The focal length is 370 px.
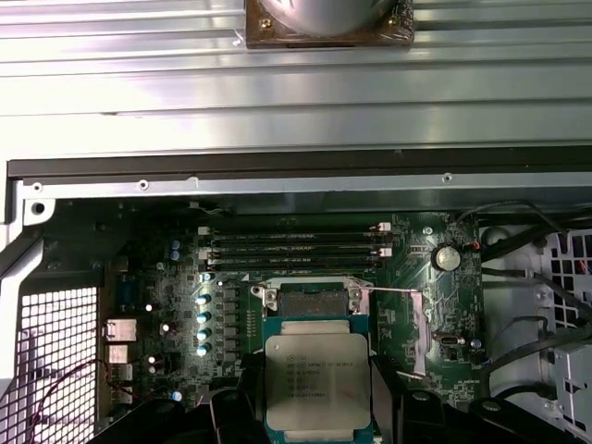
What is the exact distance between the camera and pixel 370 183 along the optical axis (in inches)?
6.48

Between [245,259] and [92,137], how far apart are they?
0.633 ft

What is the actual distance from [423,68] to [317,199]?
0.191m

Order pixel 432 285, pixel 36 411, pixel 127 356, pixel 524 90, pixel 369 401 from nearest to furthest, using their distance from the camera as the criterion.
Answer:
pixel 369 401, pixel 36 411, pixel 127 356, pixel 432 285, pixel 524 90

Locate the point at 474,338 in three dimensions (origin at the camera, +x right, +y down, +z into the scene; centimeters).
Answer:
(14.9, 9.3, 30.2)

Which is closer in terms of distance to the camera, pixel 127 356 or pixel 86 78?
pixel 127 356

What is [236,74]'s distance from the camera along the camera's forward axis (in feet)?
1.149

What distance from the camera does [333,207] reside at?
0.291 m

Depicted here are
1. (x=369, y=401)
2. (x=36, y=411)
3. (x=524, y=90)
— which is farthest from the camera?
(x=524, y=90)

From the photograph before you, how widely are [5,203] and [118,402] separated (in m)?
0.194

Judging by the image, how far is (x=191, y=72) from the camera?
1.153 ft

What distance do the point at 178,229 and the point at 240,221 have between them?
0.054 metres

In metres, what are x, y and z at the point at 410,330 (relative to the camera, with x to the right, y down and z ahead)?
(0.095, 0.087, 0.303)

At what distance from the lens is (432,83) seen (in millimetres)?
343

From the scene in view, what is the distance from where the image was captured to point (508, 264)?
1.062ft

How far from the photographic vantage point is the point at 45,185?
168 millimetres

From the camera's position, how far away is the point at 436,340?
11.90 inches

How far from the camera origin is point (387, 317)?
1.000 ft

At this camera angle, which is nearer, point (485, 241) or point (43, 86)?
point (485, 241)

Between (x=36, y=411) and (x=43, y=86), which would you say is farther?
(x=43, y=86)

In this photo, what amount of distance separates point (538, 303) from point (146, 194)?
0.328 meters

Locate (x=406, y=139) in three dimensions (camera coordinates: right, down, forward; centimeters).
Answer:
(10.3, -8.1, 33.9)

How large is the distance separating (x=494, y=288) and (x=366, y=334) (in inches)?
8.52
